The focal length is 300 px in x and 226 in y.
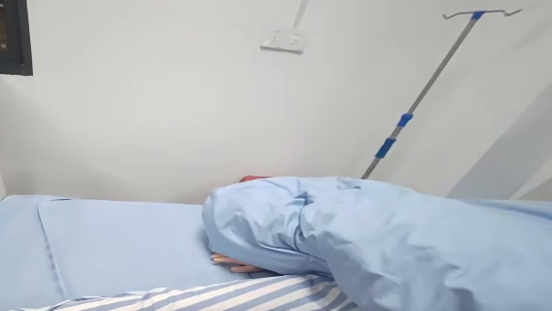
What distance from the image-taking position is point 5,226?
605 mm

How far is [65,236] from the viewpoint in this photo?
24.82 inches

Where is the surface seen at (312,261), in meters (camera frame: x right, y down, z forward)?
(0.078, 0.276, 0.630)

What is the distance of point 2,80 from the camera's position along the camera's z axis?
1041 mm

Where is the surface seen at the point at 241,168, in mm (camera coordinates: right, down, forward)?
(-146, 72, 1423)

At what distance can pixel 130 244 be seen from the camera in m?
0.68

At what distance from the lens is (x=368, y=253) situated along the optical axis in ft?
1.67

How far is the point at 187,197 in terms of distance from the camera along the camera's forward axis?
1334 mm

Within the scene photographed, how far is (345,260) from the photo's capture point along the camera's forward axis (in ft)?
1.72

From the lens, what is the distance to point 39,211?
2.381 ft

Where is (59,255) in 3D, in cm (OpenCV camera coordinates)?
(-48.2, 29.5, 55.1)

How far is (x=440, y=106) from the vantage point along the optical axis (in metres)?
1.57

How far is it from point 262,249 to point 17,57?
50.38 inches
